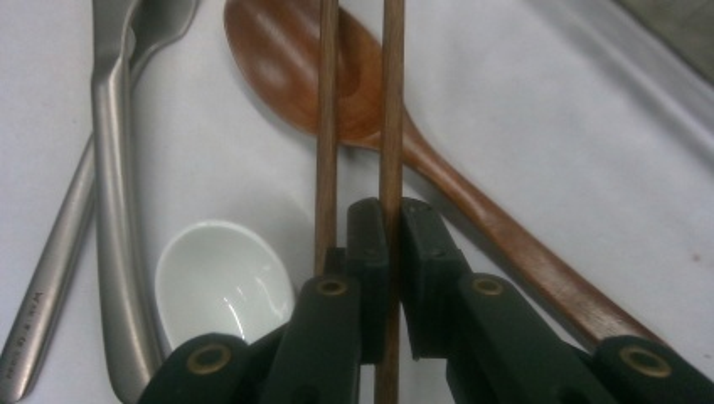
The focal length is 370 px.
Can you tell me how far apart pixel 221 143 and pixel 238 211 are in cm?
2.5

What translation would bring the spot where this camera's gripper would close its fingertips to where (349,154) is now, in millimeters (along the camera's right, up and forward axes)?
(-11, 24, 17)

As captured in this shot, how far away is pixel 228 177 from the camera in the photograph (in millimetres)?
130

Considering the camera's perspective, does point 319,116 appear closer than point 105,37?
Yes

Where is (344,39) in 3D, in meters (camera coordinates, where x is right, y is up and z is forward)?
(-0.004, 0.048, 0.108)

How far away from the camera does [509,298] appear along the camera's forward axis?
0.065m

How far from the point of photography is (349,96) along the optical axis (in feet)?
0.348

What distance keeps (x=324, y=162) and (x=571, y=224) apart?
9.0 cm

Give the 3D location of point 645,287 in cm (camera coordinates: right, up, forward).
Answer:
(9.7, -2.9, 12.2)

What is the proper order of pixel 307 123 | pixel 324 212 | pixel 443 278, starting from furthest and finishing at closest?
pixel 307 123, pixel 324 212, pixel 443 278

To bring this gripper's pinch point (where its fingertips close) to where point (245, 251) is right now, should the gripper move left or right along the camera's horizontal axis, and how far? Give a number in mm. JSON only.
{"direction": "left", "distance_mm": 42}

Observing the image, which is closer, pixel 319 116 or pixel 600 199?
pixel 319 116

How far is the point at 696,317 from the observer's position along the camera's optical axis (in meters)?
0.121

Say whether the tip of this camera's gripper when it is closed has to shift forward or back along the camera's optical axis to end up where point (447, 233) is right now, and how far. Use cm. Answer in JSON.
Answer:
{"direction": "back", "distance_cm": 3.2}

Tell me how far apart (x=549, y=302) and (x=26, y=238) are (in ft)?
0.594

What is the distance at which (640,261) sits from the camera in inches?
4.85

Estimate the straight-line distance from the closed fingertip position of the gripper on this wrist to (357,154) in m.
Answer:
0.030

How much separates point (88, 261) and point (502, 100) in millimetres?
157

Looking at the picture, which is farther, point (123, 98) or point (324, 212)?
point (123, 98)

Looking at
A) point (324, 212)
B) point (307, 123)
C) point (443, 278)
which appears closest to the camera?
point (443, 278)

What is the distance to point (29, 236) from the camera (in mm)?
129

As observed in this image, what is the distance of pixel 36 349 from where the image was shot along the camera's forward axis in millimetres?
123

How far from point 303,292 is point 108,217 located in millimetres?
92

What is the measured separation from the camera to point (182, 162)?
0.131m

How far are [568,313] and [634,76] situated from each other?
88mm

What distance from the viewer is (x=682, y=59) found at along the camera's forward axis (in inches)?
4.98

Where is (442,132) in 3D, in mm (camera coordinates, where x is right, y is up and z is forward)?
(30, 25, 130)
